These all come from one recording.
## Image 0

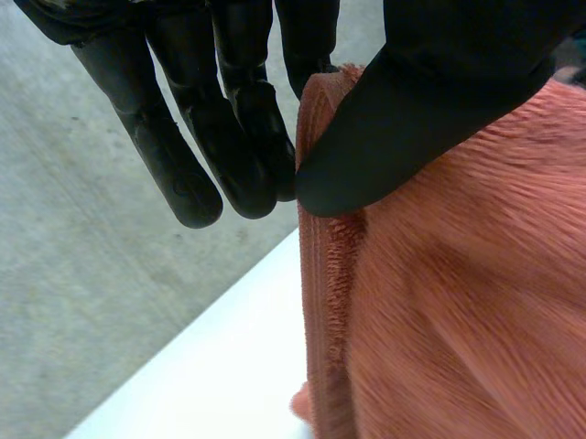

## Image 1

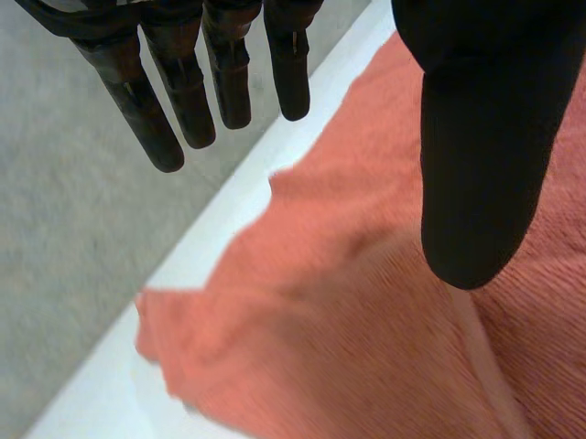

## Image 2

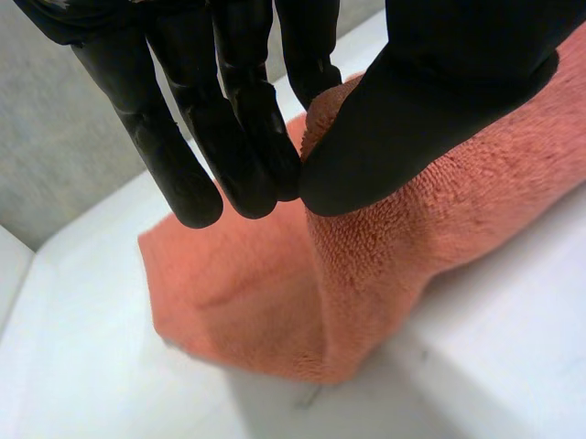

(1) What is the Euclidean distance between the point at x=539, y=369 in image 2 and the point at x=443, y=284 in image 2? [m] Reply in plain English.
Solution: Just about 0.053 m.
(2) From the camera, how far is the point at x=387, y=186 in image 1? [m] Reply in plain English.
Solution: The depth is 0.256 m.
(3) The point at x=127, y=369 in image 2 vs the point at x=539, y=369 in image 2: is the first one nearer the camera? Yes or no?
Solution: No
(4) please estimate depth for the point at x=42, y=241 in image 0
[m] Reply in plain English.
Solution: Around 0.584 m.
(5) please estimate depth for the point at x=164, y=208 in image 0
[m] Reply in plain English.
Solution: The depth is 0.696 m.
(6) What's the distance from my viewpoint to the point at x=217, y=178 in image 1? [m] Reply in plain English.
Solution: Estimated at 0.669 m.
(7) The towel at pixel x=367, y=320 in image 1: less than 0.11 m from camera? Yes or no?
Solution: No
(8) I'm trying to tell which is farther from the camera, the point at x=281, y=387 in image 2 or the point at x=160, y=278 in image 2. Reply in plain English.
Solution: I think the point at x=160, y=278 in image 2.
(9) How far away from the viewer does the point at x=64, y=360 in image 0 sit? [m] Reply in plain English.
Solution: Roughly 0.588 m from the viewpoint.
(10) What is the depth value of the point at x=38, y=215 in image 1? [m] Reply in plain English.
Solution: Its depth is about 0.517 m.
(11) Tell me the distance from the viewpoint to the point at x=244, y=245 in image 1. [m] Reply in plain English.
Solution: That's 0.358 m.
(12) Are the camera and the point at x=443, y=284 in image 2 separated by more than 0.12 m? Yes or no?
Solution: Yes
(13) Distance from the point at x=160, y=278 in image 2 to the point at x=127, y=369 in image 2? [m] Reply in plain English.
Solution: I get 0.081 m.
